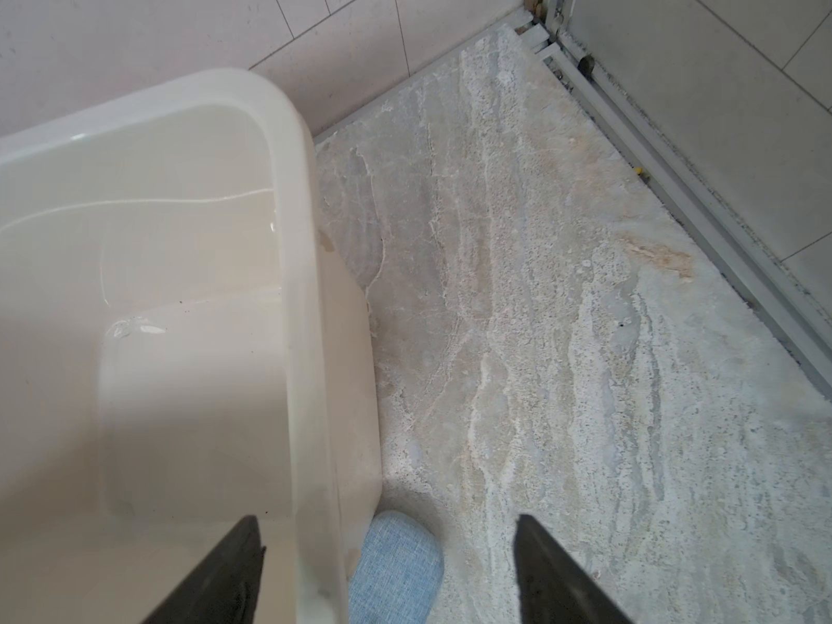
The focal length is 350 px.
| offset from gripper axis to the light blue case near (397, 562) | 0.8 centimetres right, 15.5 centimetres down |
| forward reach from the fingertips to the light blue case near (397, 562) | 8.8 centimetres |
